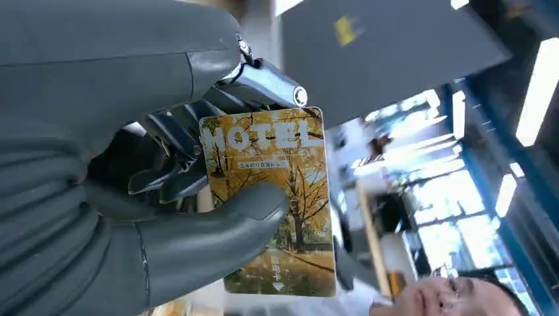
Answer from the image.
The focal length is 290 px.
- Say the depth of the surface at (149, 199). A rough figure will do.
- 40 centimeters
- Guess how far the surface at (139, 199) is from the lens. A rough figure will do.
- 38 centimeters
